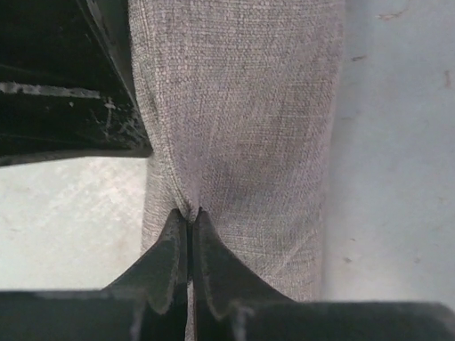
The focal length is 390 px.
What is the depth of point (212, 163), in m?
0.144
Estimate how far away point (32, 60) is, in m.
0.107
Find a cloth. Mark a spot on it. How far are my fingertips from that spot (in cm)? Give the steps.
Where the fingertips would meet: pixel (190, 217), depth ≈ 14.9 cm
Cloth: pixel (237, 20), depth ≈ 13.1 cm
Ahead = object depth - fingertip depth = 13.1 - 14.9 = -1.8 cm
Right of the fingertips ≈ 1.6 cm
Down from the fingertips ≈ -6.9 cm
Straight-line distance = √(ahead² + right² + down²) = √((-1.8)² + 1.6² + (-6.9)²) = 7.3 cm
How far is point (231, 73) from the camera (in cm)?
13.6
